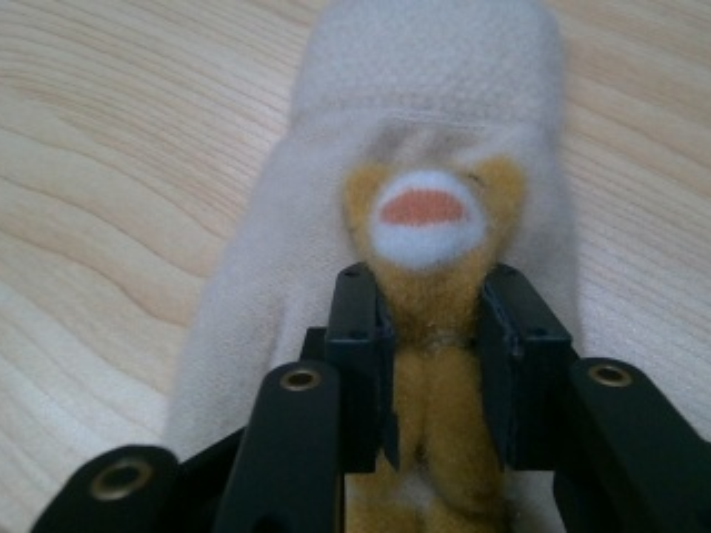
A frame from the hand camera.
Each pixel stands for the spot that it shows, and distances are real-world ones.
direct distance the spot at (503,300)–the spot at (281,178): 0.07 m
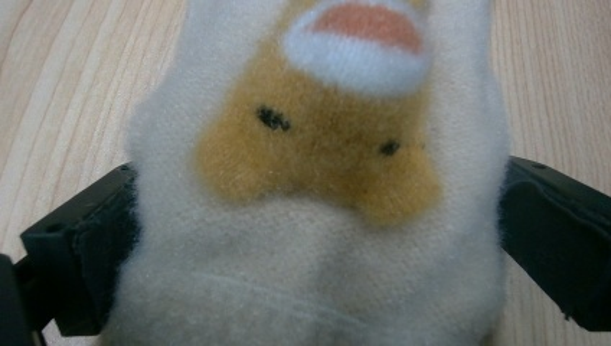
direct distance the spot at (507,241)–the spot at (157,323): 0.08 m
